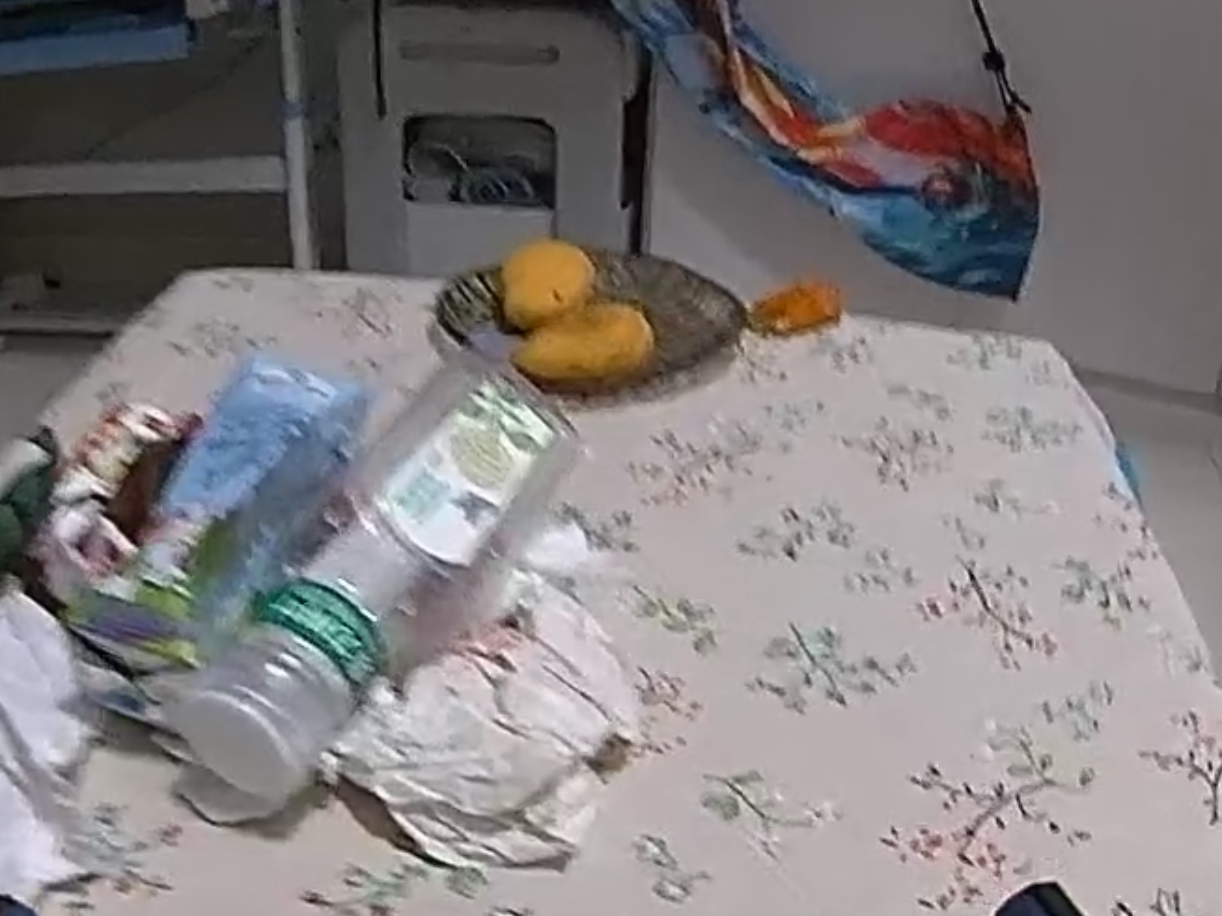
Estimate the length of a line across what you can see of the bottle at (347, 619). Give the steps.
True size ≈ 16.3 cm
Edges: (193, 807), (534, 392)
Apparent size = √((534 − 193)² + (807 − 392)²) = 537 px
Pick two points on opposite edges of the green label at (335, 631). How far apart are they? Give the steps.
True size ≈ 3.5 cm
Edges: (274, 590), (386, 665)
Apparent size = √((386 − 274)² + (665 − 590)²) = 135 px
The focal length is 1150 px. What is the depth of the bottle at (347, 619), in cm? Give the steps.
Distance = focal length × true size ÷ apparent size = 1150 × 16.3 ÷ 537 = 34.9 cm
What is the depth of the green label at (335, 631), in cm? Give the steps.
Distance = focal length × true size ÷ apparent size = 1150 × 3.5 ÷ 135 = 29.8 cm
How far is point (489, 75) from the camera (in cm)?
124.7
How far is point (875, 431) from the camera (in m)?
0.483
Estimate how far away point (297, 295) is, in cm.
58.9
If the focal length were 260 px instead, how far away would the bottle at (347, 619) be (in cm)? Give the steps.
Distance = focal length × true size ÷ apparent size = 260 × 16.3 ÷ 537 = 7.9 cm
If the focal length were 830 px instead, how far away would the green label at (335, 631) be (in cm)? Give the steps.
Distance = focal length × true size ÷ apparent size = 830 × 3.5 ÷ 135 = 21.5 cm
